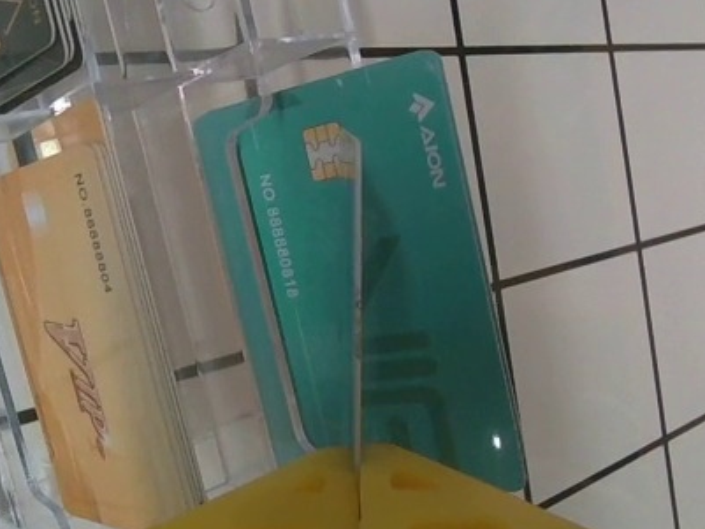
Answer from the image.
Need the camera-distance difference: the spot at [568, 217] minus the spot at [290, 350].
The spot at [568, 217] is farther by 175 mm.
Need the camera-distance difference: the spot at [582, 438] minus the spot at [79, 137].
The spot at [582, 438] is farther by 188 mm.
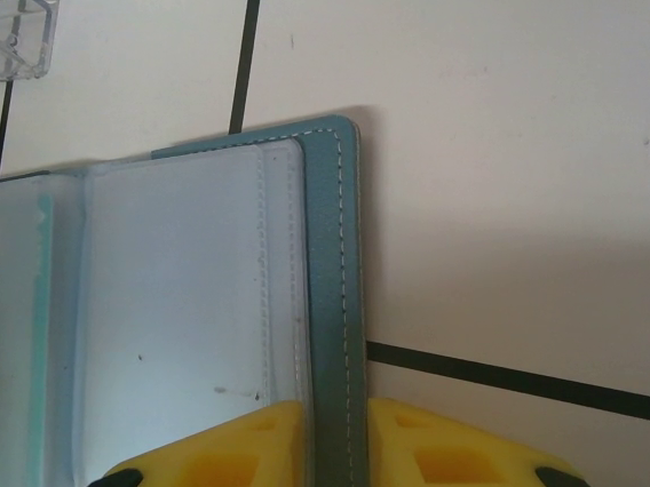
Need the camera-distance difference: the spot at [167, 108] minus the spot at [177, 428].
The spot at [167, 108] is farther by 27 mm.
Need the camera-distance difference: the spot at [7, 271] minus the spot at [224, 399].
The spot at [7, 271] is farther by 36 mm.
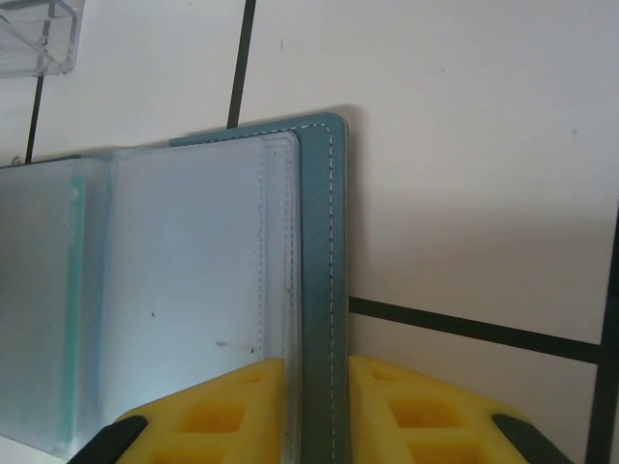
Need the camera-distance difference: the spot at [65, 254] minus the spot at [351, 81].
The spot at [65, 254] is farther by 24 mm.
